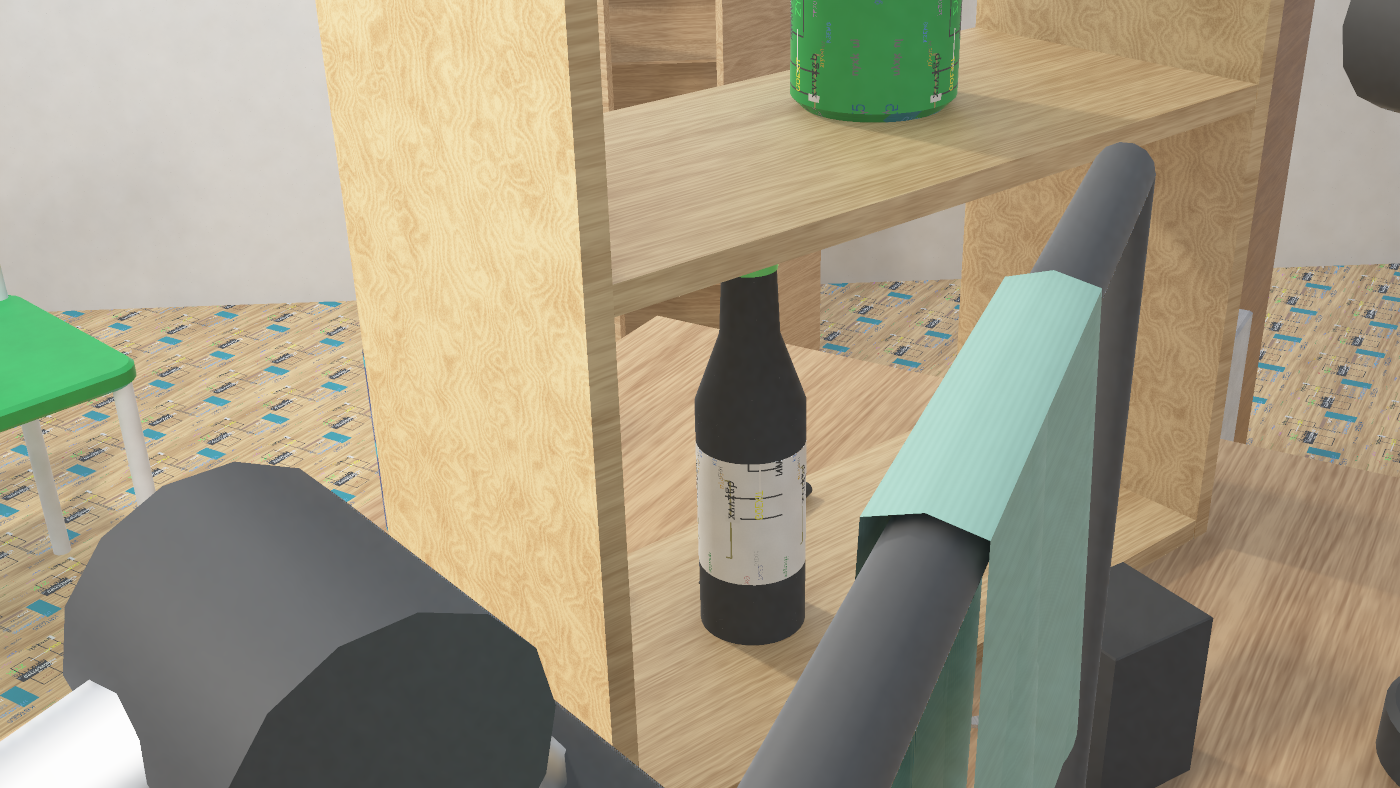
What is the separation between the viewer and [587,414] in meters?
0.585

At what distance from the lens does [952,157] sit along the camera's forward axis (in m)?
0.703

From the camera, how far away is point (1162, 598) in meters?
0.715

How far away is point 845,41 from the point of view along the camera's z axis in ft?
2.426

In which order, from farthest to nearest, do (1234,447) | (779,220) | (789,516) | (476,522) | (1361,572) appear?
(1234,447) > (1361,572) > (789,516) > (476,522) > (779,220)

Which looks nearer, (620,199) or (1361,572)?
(620,199)

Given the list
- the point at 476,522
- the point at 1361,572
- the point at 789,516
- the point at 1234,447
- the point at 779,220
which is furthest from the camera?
the point at 1234,447

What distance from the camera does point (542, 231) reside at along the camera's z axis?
570 millimetres

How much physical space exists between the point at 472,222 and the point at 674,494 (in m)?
0.422

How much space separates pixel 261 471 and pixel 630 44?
2.471 metres

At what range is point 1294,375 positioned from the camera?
2977 mm

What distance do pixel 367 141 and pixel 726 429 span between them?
0.233m

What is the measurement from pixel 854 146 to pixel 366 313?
0.254m

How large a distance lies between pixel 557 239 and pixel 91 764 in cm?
25.2

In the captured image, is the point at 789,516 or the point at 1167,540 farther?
the point at 1167,540

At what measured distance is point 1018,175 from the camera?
27.68 inches

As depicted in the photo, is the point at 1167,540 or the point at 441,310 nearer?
the point at 441,310

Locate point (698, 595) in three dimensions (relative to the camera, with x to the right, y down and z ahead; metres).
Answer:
(-0.001, 0.119, 0.869)

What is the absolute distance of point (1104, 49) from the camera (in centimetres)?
88.0

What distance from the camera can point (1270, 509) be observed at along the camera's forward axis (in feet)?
3.171

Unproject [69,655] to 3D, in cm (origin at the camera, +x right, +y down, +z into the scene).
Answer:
(-18.7, 7.8, 43.9)

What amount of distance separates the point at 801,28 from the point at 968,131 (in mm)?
101

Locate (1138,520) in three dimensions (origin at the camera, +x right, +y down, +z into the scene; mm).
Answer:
(277, 80, 932)
